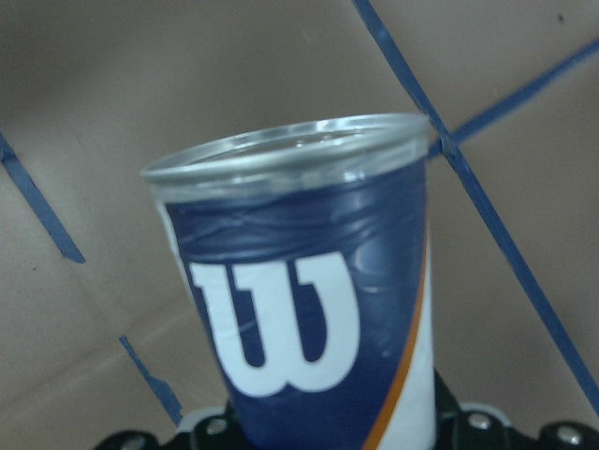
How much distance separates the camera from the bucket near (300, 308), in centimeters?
11.2 cm
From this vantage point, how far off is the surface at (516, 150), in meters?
0.282 m
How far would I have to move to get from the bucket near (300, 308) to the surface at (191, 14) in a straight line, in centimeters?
23.0 cm
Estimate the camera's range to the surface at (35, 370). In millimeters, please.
274 mm
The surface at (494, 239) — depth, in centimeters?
28.4 cm
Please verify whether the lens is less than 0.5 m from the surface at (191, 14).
Yes
